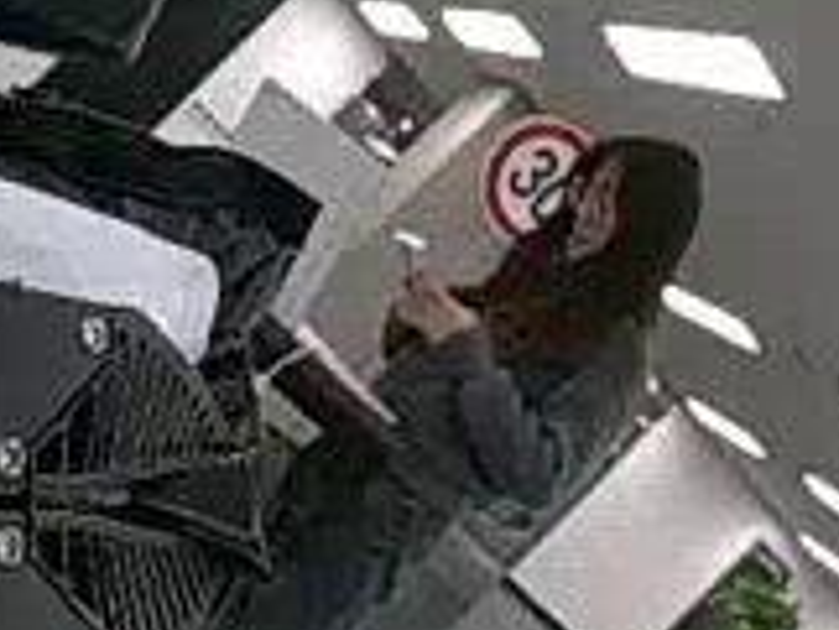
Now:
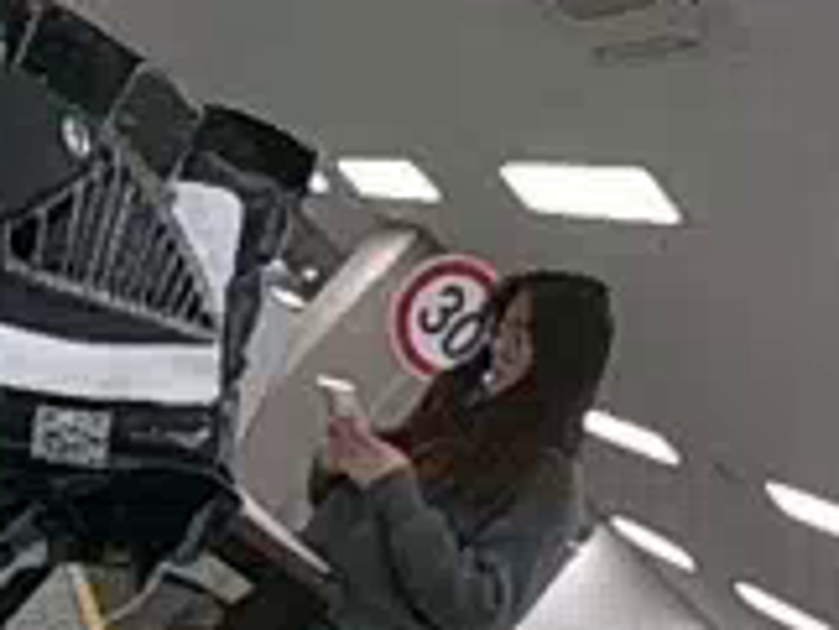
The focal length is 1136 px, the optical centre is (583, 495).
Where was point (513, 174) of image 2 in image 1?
[616, 35]
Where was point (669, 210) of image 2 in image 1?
[773, 85]
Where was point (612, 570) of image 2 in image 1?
[682, 451]
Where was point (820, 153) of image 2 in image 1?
out of view
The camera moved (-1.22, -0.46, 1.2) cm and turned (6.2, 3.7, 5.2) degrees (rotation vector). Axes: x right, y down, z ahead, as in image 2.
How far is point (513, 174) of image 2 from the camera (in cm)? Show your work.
Same point in image 1: (616, 35)
Lens distortion: small
With the camera's turn undone = (616, 35) rotated by (-6.2, -3.7, -5.2) degrees = (508, 174)
Parallax in x = 508 - 513 = -5 px, too small to triangulate
Depth ~ 486.3 cm
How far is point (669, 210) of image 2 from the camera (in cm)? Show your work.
Same point in image 1: (773, 85)
Lens distortion: small
With the camera's turn undone = (773, 85) rotated by (-6.2, -3.7, -5.2) degrees = (663, 210)
Parallax in x = 663 - 669 = -6 px, too small to triangulate
Depth ~ 411.2 cm
